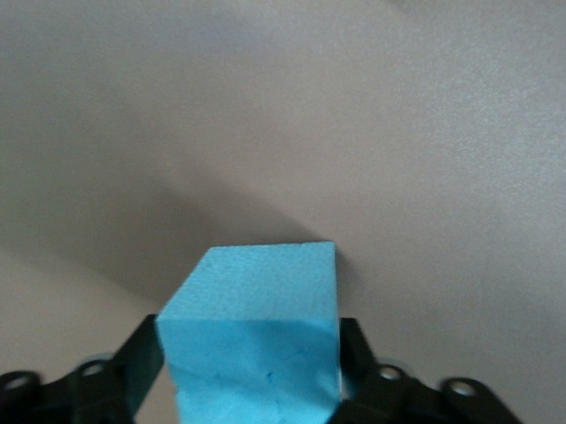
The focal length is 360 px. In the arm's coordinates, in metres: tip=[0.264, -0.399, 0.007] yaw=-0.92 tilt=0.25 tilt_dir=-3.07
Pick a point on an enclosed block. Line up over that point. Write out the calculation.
Enclosed block: at (254, 339)
Where the gripper would land: (252, 341)
Gap right in the picture ≈ 0.010 m
Gap up in the picture ≈ 0.034 m
Picture right, in the arm's axes = (cos(yaw), sin(yaw)) = (cos(-0.92), sin(-0.92)) = (0.606, -0.796)
Picture up, in the arm's axes = (-sin(yaw), cos(yaw)) = (0.796, 0.606)
Move = gap right * picture right + gap up * picture up = 0.010 * (0.606, -0.796) + 0.034 * (0.796, 0.606) = (0.033, 0.013) m
New position = tip + move = (0.264, -0.399) + (0.033, 0.013) = (0.297, -0.386) m
Length of the move = sqrt(0.033^2 + 0.013^2) = 0.035 m
Lined up to begin with (within 0.02 m)? 0.035 >= 0.02, so no
